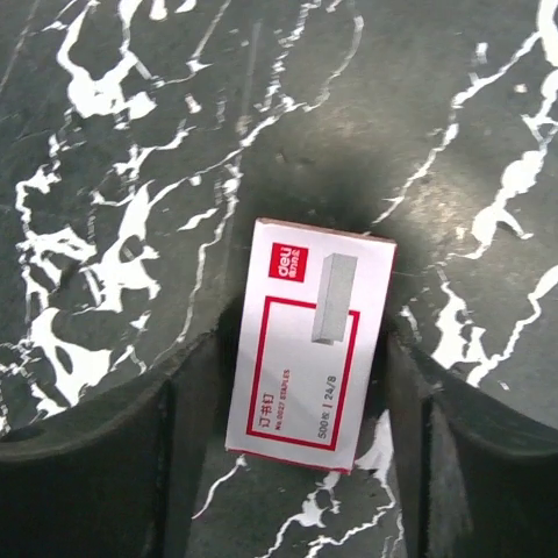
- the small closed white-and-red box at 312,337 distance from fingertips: 0.9 centimeters
